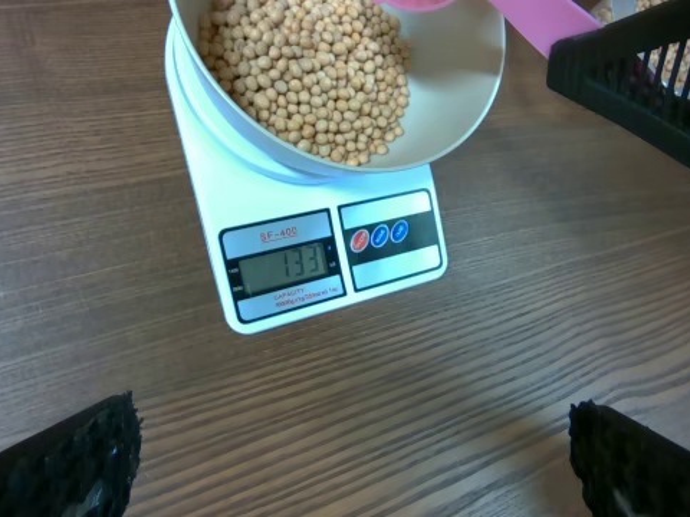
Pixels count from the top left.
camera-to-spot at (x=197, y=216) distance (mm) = 282
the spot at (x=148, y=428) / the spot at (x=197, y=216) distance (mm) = 123
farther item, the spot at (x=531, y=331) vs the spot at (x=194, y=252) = spot at (x=531, y=331)
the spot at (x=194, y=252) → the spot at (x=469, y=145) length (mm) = 214
